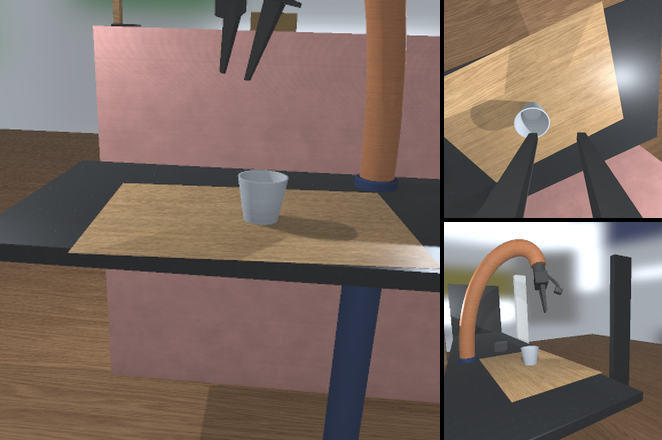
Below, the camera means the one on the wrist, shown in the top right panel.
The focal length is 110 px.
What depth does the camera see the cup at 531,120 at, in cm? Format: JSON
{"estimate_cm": 34.7}

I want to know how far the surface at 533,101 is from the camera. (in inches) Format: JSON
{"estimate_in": 13.1}

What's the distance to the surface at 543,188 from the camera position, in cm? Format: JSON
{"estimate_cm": 48.4}

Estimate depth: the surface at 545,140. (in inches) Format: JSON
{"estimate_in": 15.5}

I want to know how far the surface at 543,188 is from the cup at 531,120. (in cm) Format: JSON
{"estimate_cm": 33.3}

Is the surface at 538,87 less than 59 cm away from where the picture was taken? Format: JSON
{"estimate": true}

